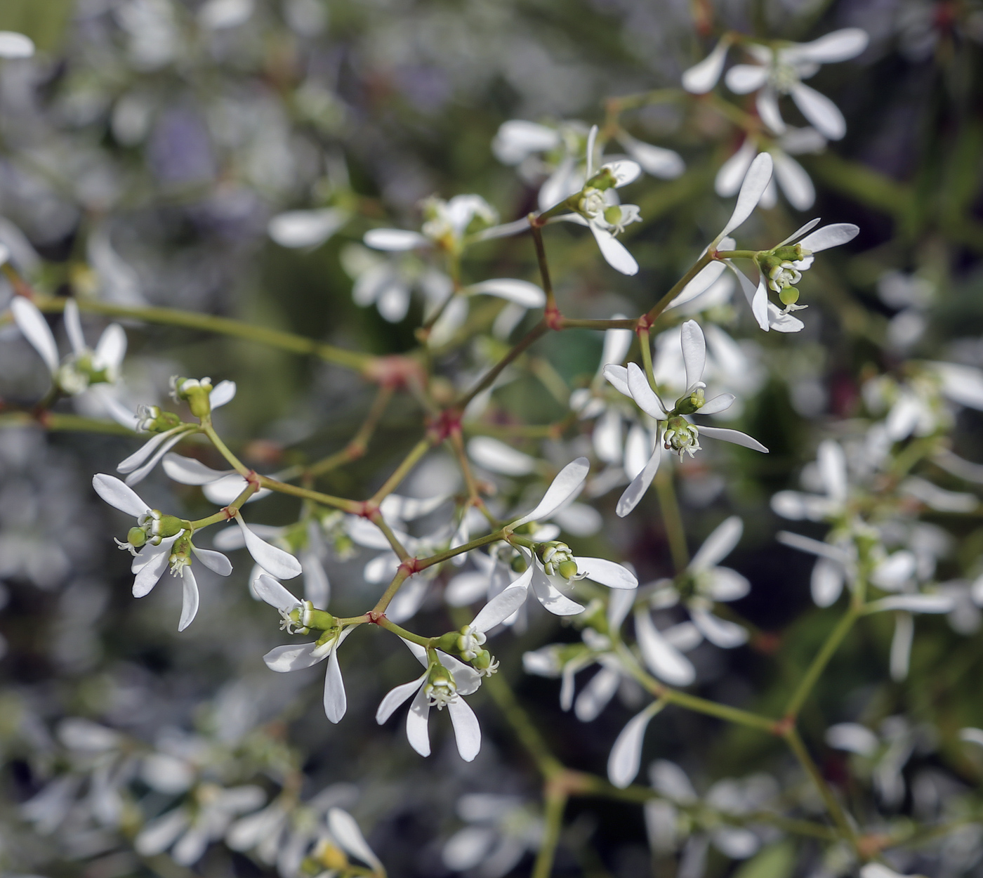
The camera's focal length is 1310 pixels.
length (the slender branch at (x=218, y=326)): 1.2 in
larger camera distance the slender branch at (x=218, y=326) or the white petal at (x=750, y=193): the slender branch
width of the euphorbia graminea flower at (x=675, y=415) in scene: 0.5 in
